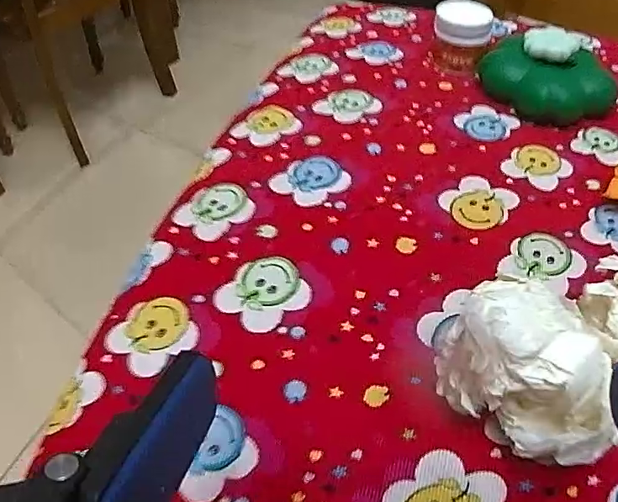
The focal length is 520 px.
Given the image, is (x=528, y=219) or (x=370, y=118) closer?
(x=528, y=219)

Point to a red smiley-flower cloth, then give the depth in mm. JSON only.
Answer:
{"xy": [339, 248], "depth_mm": 235}

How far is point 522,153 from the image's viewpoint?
26.9cm

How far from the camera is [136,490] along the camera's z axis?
0.258 feet

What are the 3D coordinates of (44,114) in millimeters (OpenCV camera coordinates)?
(-859, -403, 1456)

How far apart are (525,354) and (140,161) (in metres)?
1.228

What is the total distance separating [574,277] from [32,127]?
1.613 m

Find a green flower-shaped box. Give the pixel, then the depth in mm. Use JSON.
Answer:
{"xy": [544, 80], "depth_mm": 282}

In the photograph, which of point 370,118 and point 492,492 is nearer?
point 492,492

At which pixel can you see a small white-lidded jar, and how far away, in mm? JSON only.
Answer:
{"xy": [462, 34], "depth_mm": 310}

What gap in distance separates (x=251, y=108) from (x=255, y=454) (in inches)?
8.60

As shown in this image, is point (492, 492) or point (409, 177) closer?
point (492, 492)

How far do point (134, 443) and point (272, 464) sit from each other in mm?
99

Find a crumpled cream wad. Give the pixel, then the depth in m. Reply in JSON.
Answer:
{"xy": [529, 383], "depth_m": 0.135}

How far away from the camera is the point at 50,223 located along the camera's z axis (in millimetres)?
1124

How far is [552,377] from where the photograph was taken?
0.131m

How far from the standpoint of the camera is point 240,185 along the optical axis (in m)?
0.270

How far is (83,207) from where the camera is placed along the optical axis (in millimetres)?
1144

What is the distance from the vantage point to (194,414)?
0.345 ft

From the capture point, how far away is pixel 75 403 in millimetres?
194

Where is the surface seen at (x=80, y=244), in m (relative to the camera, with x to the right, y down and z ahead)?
(-0.511, -0.007, 1.069)
